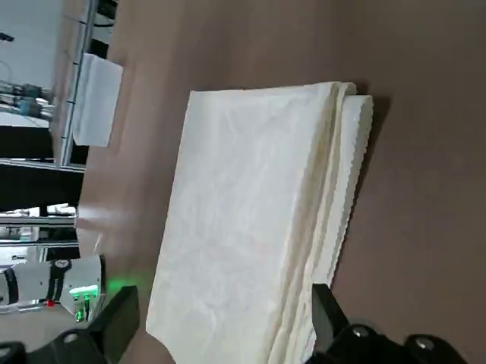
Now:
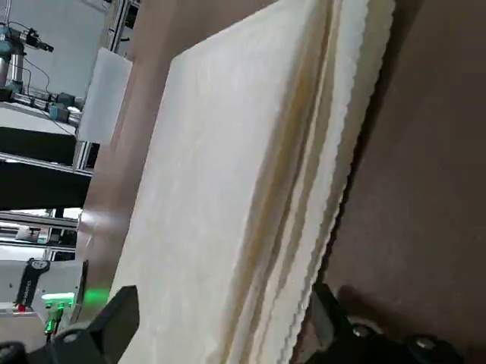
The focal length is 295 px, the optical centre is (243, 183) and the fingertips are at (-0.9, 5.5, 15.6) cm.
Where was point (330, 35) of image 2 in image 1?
[336, 121]
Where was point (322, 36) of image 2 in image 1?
[331, 121]
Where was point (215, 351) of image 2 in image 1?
[275, 309]
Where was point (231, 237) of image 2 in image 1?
[276, 240]
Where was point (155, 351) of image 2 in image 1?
[216, 317]
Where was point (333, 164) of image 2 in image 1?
[344, 193]
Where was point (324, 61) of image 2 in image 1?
[333, 137]
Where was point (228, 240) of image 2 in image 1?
[273, 242]
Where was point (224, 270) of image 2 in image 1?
[273, 261]
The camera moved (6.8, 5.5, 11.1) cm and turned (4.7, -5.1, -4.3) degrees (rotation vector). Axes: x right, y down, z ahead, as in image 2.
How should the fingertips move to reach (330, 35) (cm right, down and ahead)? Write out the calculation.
In image 1: (336, 121)
Lens distortion: small
Without the rotation = (336, 121) rotated by (-4.7, 5.1, 4.3) degrees = (368, 152)
Shift in y = 152 − 35 = 117 px
Pixels from centre = 152 − 183 = -31 px
Depth = (focal length × move down − pixels from centre × move ahead) ÷ shift = (295 × 5.5 − (-31) × 11.1) ÷ 117 = (1622.5 − (-344.1)) ÷ 117 = 1966.6 ÷ 117 = 16.8 cm
Right of the camera = (x − centre x) × depth ÷ focal length = (330 − 243) × 16.8 ÷ 295 = 5.0 cm
Down from the camera = (y − centre y) × depth ÷ focal length = (35 − 183) × 16.8 ÷ 295 = -8.4 cm
Offset = (right, down, depth) − fingertips = (5.0, -8.4, 16.8) − (-0.9, 5.5, 15.6) = (5.9, -13.9, 1.2) cm
Would the fingertips close on that exact spot? no
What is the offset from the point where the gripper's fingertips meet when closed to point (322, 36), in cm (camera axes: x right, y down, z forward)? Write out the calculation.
In image 1: (331, 121)
Lens distortion: small
Without the rotation = (331, 121) rotated by (-4.7, 5.1, 4.3) degrees = (363, 152)
Shift in y = 152 − 36 = 116 px
Pixels from centre = 152 − 183 = -31 px
Depth = (focal length × move down − pixels from centre × move ahead) ÷ shift = (295 × 5.5 − (-31) × 11.1) ÷ 116 = (1622.5 − (-344.1)) ÷ 116 = 1966.6 ÷ 116 = 17.0 cm
Right of the camera = (x − centre x) × depth ÷ focal length = (322 − 243) × 17.0 ÷ 295 = 4.6 cm
Down from the camera = (y − centre y) × depth ÷ focal length = (36 − 183) × 17.0 ÷ 295 = -8.5 cm
Offset = (right, down, depth) − fingertips = (4.6, -8.5, 17.0) − (-0.9, 5.5, 15.6) = (5.5, -14.0, 1.4) cm
Would the fingertips close on that exact spot? no
